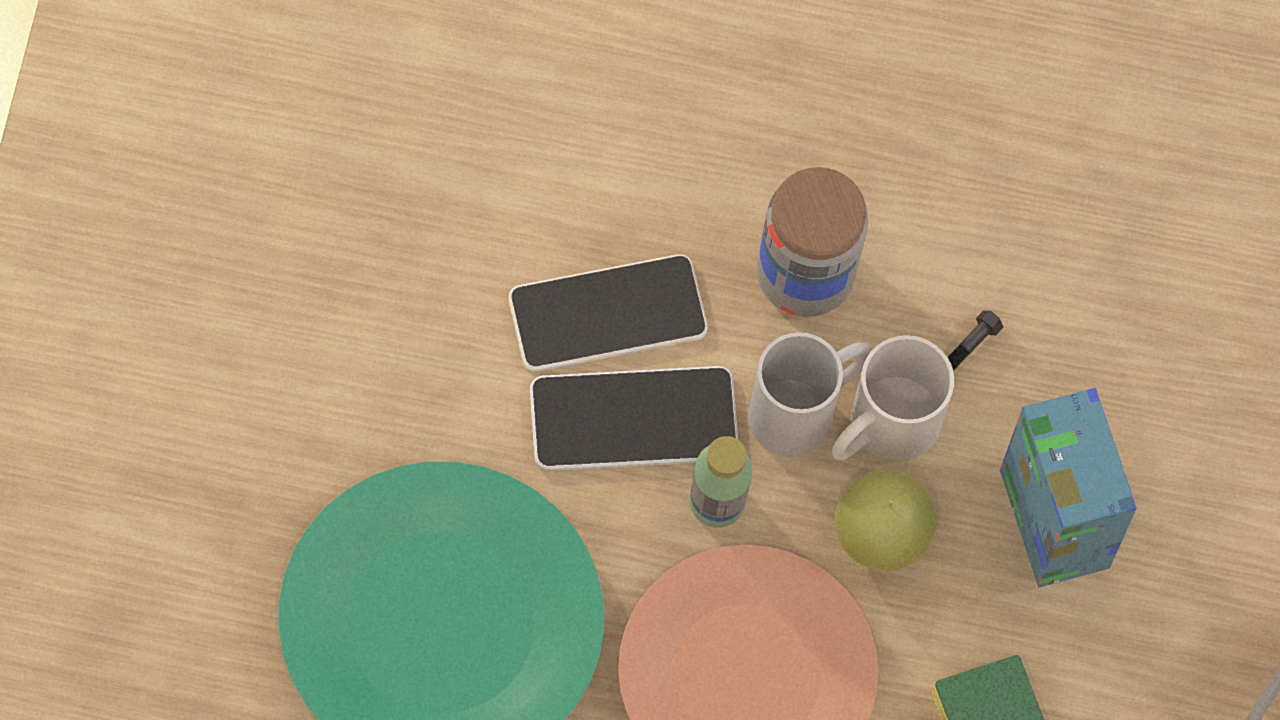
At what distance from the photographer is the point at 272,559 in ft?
13.64

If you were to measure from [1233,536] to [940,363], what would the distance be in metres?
0.28

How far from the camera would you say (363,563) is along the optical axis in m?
4.15

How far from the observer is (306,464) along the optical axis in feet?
13.73

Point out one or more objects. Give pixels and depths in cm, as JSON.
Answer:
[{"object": "phone", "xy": [607, 312], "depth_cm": 423.1}]

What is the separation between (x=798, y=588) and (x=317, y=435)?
39.8 cm

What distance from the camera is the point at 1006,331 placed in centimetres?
425.1

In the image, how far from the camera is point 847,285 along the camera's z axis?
13.814ft

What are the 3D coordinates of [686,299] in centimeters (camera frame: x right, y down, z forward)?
(3.7, -4.8, 423.8)

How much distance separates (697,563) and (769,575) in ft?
0.19

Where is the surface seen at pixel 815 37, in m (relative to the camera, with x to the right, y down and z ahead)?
(0.143, -0.262, 4.328)

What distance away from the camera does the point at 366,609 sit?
4.14 meters

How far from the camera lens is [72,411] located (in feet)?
13.74

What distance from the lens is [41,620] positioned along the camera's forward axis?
4.13 meters

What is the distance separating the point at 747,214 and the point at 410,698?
1.595 ft
